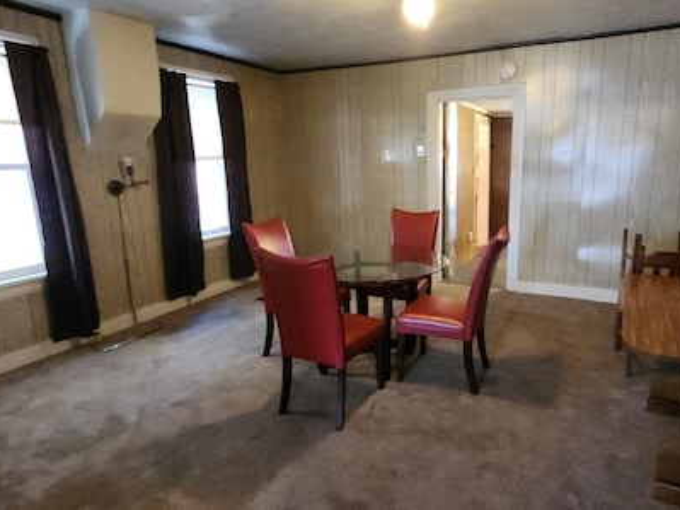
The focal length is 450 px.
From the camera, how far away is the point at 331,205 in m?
5.30

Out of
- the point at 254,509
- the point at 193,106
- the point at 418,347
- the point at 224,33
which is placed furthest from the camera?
the point at 193,106

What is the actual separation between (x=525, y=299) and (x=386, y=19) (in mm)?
2630

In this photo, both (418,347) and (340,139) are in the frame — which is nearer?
(418,347)

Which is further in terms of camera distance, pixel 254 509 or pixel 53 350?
pixel 53 350

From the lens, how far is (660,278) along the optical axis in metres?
2.16

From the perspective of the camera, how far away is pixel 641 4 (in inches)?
109

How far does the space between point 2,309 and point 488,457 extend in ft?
10.2

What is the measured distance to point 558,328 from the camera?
328cm

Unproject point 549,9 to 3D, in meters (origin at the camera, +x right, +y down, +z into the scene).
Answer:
(1.43, -1.66, 2.92)

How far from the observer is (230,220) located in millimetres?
4703

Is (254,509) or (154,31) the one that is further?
(154,31)

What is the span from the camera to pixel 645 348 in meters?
1.34

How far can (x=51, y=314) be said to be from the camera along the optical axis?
11.2 ft

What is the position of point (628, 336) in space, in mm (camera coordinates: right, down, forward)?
(982, 278, 1434)

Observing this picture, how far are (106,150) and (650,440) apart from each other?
3911mm

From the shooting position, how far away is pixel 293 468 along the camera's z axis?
2.00m

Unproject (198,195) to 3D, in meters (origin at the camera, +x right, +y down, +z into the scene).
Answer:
(-1.27, -0.55, 4.35)

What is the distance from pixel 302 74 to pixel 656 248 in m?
3.97

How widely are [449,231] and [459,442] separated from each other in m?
3.12

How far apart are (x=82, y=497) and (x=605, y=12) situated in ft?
13.3

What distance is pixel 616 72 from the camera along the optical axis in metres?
3.45

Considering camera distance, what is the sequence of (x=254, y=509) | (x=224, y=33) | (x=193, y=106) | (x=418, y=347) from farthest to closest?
(x=193, y=106), (x=224, y=33), (x=418, y=347), (x=254, y=509)
